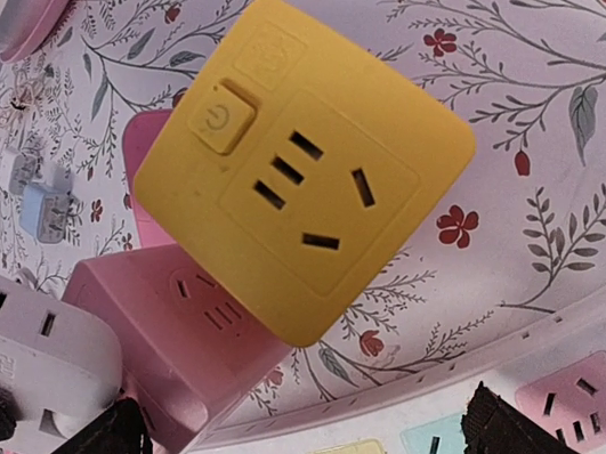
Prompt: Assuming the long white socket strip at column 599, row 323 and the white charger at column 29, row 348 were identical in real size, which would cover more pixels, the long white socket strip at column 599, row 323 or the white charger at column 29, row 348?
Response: the white charger

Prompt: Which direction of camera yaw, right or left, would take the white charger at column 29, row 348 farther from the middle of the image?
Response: right

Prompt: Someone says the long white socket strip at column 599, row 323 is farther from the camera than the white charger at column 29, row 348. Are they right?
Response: yes

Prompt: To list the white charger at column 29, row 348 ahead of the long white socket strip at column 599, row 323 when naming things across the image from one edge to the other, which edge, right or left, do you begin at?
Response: left

